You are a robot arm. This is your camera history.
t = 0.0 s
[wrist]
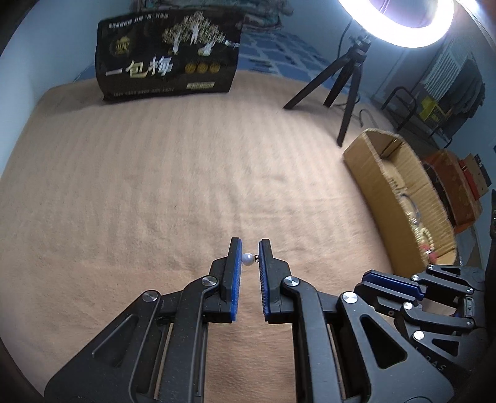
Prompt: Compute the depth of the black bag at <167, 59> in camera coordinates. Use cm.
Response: 21.8 cm.

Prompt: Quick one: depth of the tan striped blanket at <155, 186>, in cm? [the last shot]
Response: 18.8 cm.

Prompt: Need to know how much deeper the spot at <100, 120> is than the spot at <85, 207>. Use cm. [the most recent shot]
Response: 6.2 cm.

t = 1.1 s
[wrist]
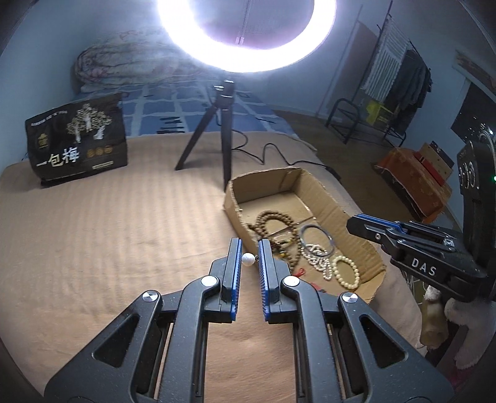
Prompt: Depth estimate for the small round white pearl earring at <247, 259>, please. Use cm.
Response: 12.1 cm.

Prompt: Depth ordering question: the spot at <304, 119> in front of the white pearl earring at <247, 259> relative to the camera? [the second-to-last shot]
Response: No.

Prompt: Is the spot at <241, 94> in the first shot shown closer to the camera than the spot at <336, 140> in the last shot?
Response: Yes.

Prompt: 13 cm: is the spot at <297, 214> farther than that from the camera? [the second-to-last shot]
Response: Yes.

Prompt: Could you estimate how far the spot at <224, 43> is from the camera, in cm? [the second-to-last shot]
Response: 23.1 cm.

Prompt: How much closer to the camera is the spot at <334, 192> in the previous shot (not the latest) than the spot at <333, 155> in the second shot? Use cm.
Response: 112.0 cm.

